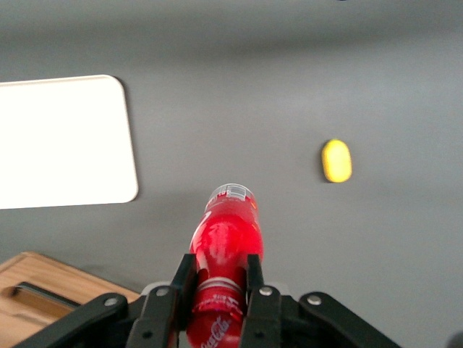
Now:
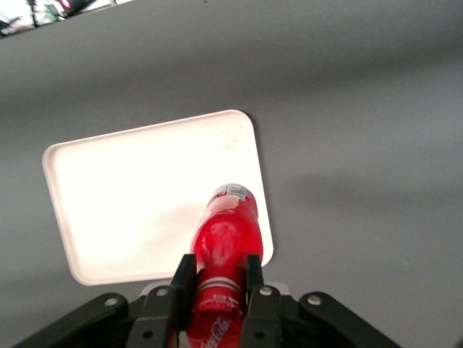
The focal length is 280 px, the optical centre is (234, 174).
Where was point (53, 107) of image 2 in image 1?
out of view
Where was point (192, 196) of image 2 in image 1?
[74, 144]
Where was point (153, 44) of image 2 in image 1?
[43, 12]
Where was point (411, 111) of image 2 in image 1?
[244, 94]
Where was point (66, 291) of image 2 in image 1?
out of view
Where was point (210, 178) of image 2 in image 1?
[89, 131]
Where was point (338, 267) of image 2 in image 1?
[187, 209]
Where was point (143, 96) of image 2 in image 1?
[34, 56]
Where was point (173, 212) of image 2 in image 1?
[59, 156]
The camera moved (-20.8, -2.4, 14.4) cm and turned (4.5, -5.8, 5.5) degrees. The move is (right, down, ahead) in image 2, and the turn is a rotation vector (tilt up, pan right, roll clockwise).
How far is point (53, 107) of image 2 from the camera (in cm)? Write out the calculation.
Match in image 1: out of view, so can't triangulate
Depth ≈ 48.2 cm
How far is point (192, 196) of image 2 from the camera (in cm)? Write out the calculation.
Match in image 1: (74, 144)
Lens distortion: small
Without the rotation = (74, 144) rotated by (-4.5, 5.8, -5.5) degrees = (109, 180)
Parallax in x = 109 - 192 = -83 px
Pixels from centre = 109 - 234 = -125 px
Depth = (focal length × move right - pixels from centre × move ahead) / parallax = (280 × (-20.8) - (-125) × 14.4) / (-83) = (-5824 - (-1800)) / (-83) = -4024 / (-83) = 48.5 cm
